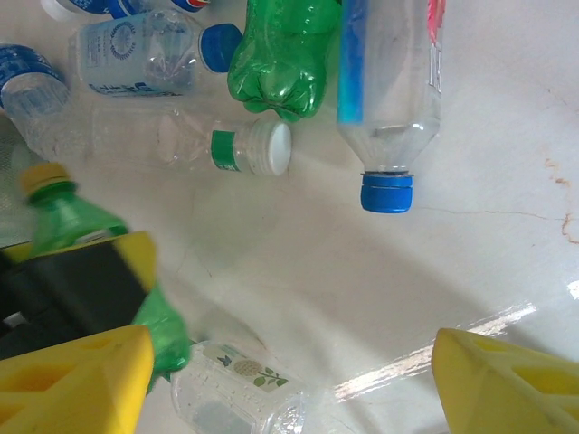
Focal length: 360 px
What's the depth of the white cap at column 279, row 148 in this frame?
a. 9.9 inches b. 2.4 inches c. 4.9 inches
a. 9.9 inches
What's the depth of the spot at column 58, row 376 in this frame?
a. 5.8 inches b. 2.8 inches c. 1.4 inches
b. 2.8 inches
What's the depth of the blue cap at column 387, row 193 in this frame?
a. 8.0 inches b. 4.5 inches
a. 8.0 inches
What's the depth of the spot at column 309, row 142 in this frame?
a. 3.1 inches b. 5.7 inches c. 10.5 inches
c. 10.5 inches
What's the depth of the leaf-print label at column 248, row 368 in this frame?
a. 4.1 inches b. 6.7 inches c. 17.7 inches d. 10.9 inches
d. 10.9 inches
